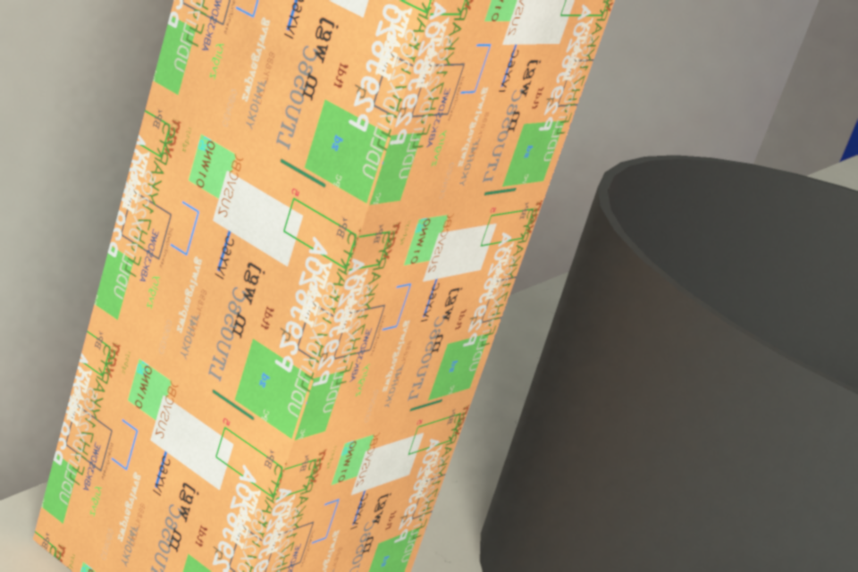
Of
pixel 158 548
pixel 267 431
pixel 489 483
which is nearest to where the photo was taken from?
pixel 267 431

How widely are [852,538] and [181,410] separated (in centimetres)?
16.1

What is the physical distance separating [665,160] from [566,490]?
126mm

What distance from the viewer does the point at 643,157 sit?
20.85 inches

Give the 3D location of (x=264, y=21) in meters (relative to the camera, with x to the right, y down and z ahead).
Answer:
(-0.036, -0.058, 0.380)

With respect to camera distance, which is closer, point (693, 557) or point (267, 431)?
point (267, 431)

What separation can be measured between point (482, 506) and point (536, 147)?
0.163 m

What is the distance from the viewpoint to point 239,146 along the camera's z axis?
389 mm

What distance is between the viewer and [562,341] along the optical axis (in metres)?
0.476

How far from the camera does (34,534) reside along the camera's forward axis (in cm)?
44.6

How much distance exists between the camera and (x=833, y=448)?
1.316 feet

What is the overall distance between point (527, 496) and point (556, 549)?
22mm

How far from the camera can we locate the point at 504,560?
1.598ft

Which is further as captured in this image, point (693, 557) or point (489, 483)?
point (489, 483)

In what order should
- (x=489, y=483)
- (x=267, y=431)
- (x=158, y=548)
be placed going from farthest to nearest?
(x=489, y=483), (x=158, y=548), (x=267, y=431)

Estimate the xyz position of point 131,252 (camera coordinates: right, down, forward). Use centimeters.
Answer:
(-7.1, -0.8, 41.3)

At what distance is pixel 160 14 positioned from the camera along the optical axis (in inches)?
22.13

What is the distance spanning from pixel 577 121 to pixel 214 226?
54.7cm

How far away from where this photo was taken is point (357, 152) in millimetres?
369

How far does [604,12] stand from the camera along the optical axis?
0.410 metres

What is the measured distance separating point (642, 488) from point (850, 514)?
5.5 centimetres

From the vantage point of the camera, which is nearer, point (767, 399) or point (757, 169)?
point (767, 399)

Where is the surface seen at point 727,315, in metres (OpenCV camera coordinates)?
(0.101, 0.010, 0.584)
